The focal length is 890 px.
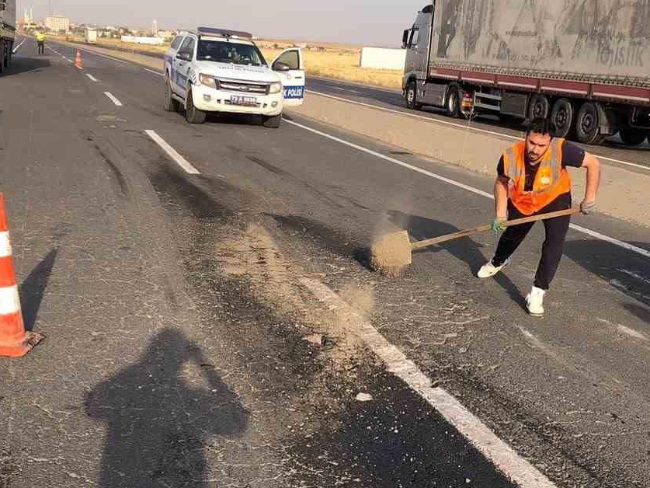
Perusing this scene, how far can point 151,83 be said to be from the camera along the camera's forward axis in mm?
32140

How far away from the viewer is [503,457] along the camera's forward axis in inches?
157

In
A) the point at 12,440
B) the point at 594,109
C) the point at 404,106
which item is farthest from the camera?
the point at 404,106

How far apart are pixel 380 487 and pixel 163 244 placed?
452 cm

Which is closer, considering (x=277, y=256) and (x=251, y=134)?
(x=277, y=256)

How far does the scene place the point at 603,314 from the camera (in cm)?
646

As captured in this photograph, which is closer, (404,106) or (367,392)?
(367,392)

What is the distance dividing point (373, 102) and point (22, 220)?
26501 millimetres

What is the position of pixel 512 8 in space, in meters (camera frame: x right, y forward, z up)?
(5.15, 24.30, 6.47)

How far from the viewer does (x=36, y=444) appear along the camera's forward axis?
3994mm

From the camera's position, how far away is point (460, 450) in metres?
4.05

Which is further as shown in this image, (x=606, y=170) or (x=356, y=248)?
(x=606, y=170)

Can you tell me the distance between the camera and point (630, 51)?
63.5ft

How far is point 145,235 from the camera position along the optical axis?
808cm

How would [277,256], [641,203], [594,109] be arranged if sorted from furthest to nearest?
[594,109] > [641,203] > [277,256]

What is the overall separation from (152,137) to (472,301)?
9.94 m

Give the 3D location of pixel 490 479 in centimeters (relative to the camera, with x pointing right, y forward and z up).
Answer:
(71, 378, -101)

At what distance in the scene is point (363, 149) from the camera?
54.8ft

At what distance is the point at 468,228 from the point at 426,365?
448cm

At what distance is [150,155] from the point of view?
43.8 feet

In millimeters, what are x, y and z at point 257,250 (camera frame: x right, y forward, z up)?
(-573, 7810, -58)

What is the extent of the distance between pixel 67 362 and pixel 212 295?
5.03ft

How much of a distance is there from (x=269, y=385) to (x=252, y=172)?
782 cm
